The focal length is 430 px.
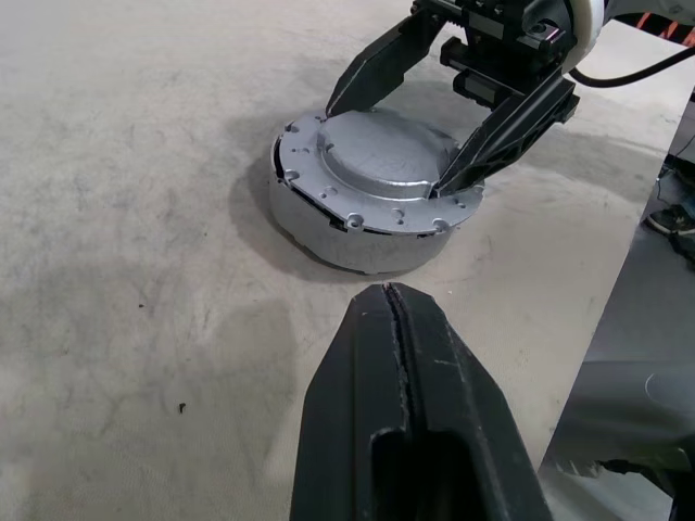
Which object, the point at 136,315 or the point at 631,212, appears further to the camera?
the point at 631,212

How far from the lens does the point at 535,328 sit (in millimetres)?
190

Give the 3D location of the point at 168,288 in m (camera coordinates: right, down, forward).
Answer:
(-0.070, 0.011, 0.173)

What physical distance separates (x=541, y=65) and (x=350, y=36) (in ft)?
0.685

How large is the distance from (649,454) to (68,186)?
473mm

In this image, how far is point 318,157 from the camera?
0.194 meters

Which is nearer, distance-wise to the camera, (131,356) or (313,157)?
(131,356)

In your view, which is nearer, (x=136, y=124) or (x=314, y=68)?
(x=136, y=124)

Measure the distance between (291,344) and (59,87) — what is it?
213mm

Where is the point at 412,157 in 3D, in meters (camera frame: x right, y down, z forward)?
(0.030, -0.046, 0.193)

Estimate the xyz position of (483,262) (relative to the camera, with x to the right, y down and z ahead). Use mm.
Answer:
(68, 0, 213)

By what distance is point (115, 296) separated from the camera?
16.7 centimetres

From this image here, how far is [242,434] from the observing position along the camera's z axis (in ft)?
0.464

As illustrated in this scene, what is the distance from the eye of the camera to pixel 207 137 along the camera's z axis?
239 mm

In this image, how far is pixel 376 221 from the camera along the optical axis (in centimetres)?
17.3

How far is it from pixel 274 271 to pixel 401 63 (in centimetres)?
12.8

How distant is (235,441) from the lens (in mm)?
140

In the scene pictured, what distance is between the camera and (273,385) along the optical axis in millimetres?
154

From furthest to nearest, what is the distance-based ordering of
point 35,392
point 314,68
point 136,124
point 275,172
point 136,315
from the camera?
point 314,68
point 136,124
point 275,172
point 136,315
point 35,392

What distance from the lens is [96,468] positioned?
0.422 ft

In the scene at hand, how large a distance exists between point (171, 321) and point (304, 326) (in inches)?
1.99

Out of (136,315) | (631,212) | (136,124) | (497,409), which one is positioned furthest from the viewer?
(631,212)

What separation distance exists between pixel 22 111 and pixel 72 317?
144 millimetres
